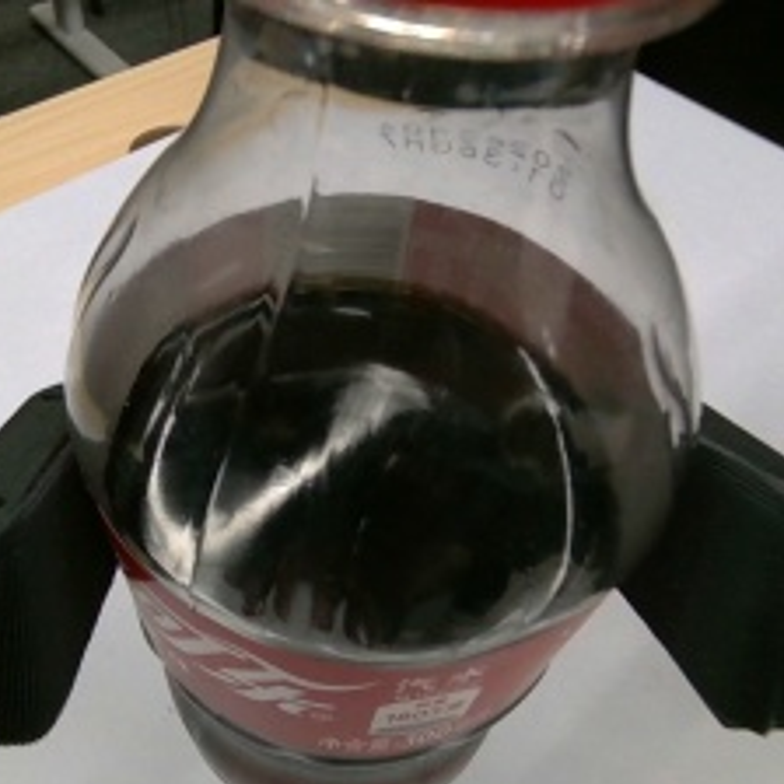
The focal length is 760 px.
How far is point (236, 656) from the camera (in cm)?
7.6
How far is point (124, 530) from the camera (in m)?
0.08
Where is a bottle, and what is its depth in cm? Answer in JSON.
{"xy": [379, 383], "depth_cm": 6.6}
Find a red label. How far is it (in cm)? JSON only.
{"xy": [330, 708], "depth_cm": 7.9}
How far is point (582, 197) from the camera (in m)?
0.06
